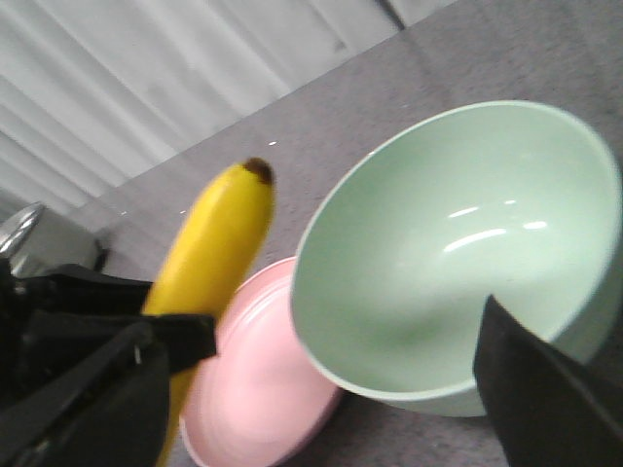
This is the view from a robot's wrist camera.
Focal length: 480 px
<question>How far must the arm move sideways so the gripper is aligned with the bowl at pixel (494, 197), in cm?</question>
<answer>Right by 12.5 cm.</answer>
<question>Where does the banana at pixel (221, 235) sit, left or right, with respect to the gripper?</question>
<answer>Left.</answer>
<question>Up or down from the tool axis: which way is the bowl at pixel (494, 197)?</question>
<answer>Down.</answer>
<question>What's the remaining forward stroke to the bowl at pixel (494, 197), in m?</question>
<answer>0.225 m.</answer>
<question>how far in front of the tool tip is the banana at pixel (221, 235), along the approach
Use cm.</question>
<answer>11.1 cm.</answer>
